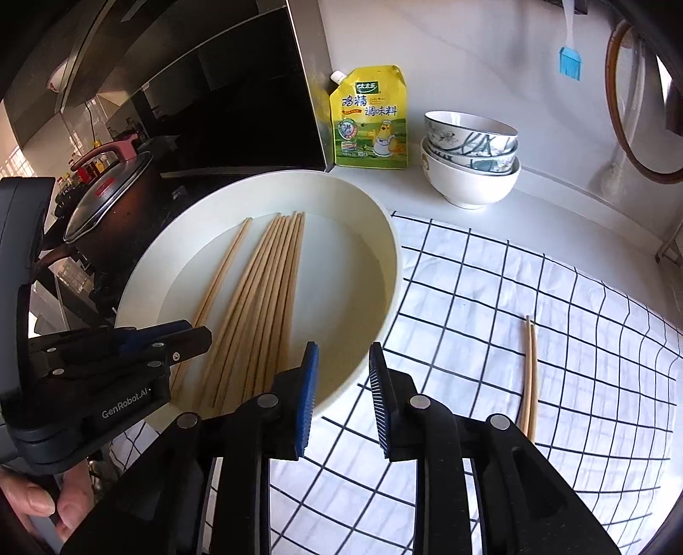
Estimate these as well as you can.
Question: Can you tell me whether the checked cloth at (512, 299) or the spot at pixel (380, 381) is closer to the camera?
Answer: Weighing the checked cloth at (512, 299) against the spot at pixel (380, 381) for camera distance, the nearer is the spot at pixel (380, 381).

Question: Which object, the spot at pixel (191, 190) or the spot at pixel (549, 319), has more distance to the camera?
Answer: Between the spot at pixel (549, 319) and the spot at pixel (191, 190), the one that lies farther from the camera is the spot at pixel (191, 190).

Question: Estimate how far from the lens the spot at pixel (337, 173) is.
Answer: From the lens, the spot at pixel (337, 173) is about 40.9cm away.

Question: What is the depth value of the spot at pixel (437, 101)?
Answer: In this image, the depth of the spot at pixel (437, 101) is roughly 29.5cm.

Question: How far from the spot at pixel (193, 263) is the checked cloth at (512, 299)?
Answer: In the real scene, the checked cloth at (512, 299) and the spot at pixel (193, 263) are separated by 37.9cm, point to point.

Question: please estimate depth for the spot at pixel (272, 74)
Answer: The camera sees the spot at pixel (272, 74) at a depth of 27.6cm.

